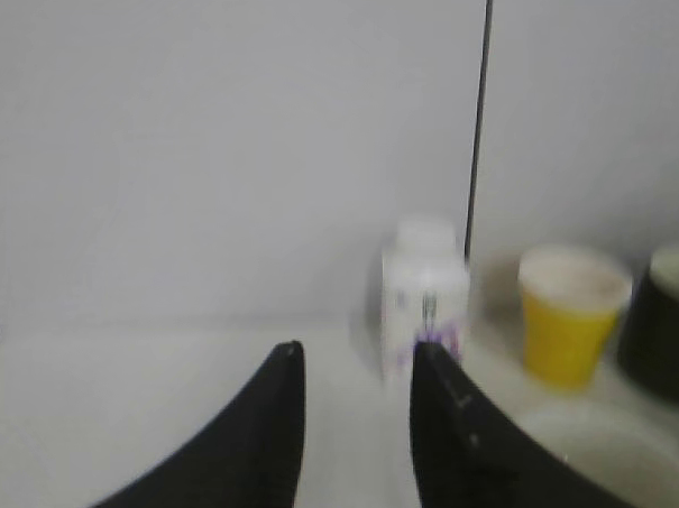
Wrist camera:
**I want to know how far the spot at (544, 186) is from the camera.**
436 mm

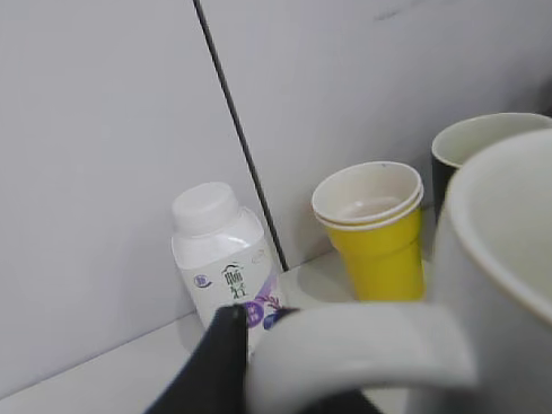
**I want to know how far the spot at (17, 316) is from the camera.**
398 mm

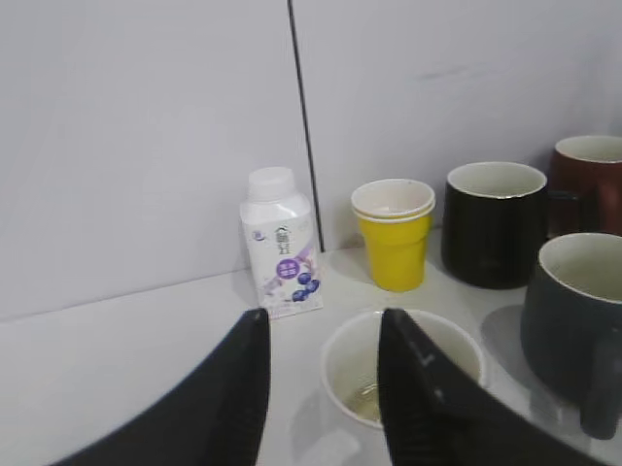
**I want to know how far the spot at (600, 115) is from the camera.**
533 mm

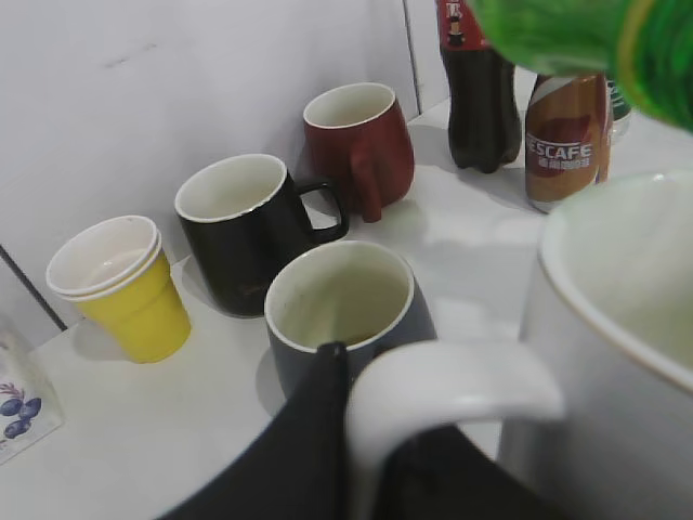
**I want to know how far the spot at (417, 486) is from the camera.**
67 mm

